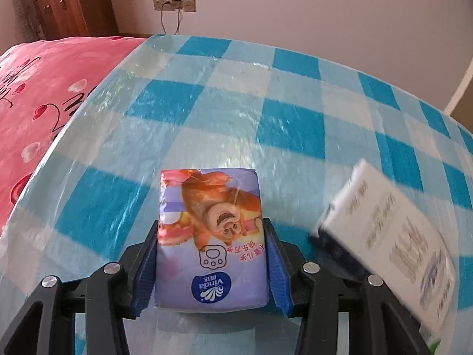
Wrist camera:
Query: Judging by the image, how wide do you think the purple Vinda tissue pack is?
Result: approximately 50 millimetres
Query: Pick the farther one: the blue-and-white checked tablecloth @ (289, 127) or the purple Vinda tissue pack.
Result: the blue-and-white checked tablecloth
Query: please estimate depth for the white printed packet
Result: approximately 88 millimetres
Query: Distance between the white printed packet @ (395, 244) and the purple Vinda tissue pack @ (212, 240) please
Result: approximately 102 millimetres
